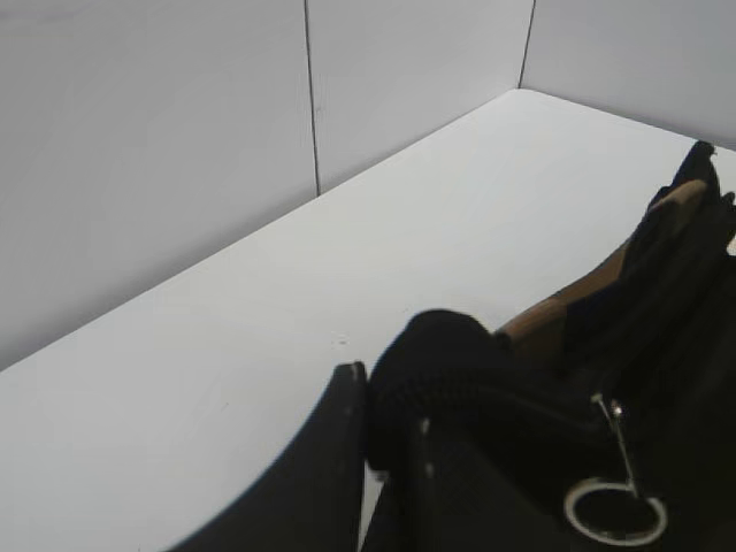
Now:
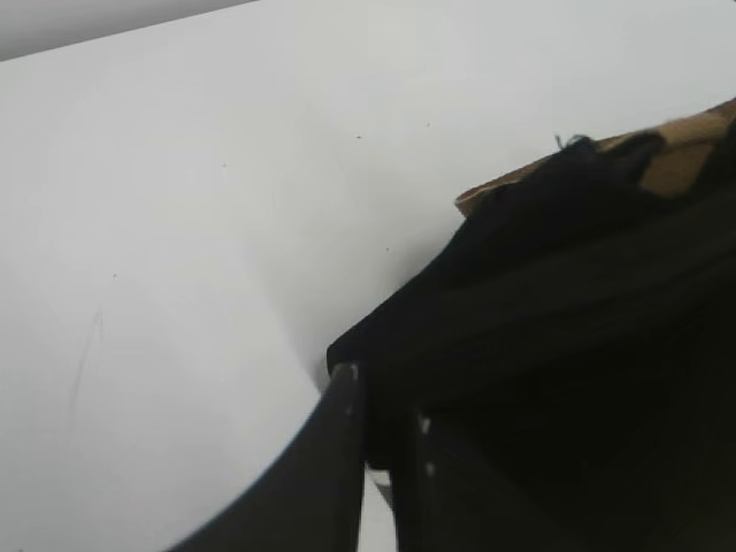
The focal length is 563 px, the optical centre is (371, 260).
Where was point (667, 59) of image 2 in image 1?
[570, 200]
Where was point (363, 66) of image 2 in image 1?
[309, 284]
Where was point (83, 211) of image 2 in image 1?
[73, 503]
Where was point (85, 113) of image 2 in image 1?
[65, 405]
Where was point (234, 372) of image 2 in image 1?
out of view
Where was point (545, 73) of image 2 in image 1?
[469, 243]
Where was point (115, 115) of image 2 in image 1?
[93, 399]
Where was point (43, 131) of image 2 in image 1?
[28, 435]
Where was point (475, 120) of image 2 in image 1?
[419, 302]
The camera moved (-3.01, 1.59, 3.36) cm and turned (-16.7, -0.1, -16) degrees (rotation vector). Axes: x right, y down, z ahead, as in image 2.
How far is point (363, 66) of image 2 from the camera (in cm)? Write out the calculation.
Match in image 1: (309, 284)
Lens distortion: small
Corrected for the turn = (309, 284) rotated by (16.7, 0.1, 16) degrees = (327, 100)
Parallax in x = 327 − 363 = -36 px
Pixels from centre = 327 − 371 = -44 px
Depth = (focal length × move right − pixels from centre × move ahead) ÷ parallax = (563 × (-3.01) − (-44) × 3.36) ÷ (-36) = (-1694.63 − (-147.84)) ÷ (-36) = -1546.79 ÷ (-36) = 43.0 cm
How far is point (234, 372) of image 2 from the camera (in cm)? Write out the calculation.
Match in image 1: out of view, so can't triangulate
Depth by eye ≈ 28.4 cm
